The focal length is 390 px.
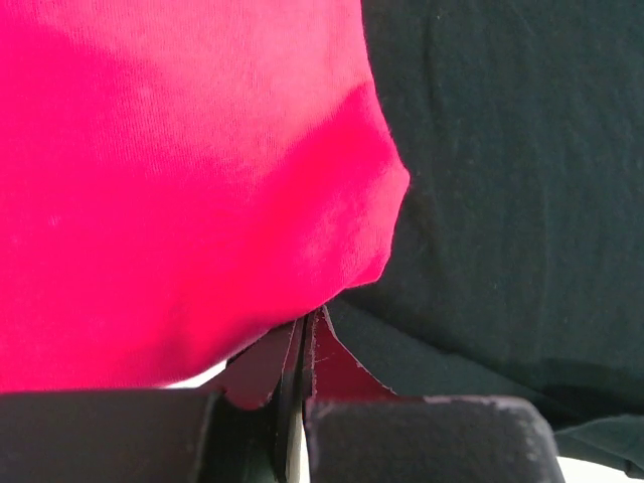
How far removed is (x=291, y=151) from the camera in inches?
4.64

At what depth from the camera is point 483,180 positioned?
0.806 ft

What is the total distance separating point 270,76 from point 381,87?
4.69 inches

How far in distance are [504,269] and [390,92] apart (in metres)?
0.141

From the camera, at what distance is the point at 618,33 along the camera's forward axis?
0.254 meters

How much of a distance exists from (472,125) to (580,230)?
120mm

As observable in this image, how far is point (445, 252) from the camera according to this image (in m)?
0.248

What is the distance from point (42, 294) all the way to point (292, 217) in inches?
2.80

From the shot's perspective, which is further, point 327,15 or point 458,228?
point 458,228

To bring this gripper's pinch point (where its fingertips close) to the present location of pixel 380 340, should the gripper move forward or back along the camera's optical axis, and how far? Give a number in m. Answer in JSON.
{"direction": "forward", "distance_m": 0.098}

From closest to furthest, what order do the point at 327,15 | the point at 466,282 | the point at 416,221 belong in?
the point at 327,15, the point at 416,221, the point at 466,282

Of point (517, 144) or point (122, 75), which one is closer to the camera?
point (122, 75)

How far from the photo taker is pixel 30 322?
105 mm

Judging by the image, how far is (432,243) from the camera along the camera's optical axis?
244mm

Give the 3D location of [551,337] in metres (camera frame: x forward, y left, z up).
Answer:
(0.291, -0.167, -0.069)

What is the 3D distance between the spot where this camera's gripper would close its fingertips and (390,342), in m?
0.117

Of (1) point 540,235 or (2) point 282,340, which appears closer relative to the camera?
(2) point 282,340

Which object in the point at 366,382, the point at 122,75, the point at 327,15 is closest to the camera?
the point at 366,382

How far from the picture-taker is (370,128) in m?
0.127

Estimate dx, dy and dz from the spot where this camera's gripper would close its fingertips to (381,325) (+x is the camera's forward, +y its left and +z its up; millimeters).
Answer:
(96, -41, -26)

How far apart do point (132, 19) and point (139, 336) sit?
8.4cm

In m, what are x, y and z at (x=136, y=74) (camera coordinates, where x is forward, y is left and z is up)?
(0.100, 0.050, 0.044)

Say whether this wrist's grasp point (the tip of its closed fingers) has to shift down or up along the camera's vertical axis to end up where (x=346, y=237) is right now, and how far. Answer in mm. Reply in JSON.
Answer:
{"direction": "up", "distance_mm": 26}

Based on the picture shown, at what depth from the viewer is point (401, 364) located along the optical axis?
0.835 feet

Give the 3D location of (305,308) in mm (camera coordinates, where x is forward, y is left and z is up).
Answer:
(111, 7, -18)

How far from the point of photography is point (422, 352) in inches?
10.13

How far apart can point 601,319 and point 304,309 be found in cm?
29.5
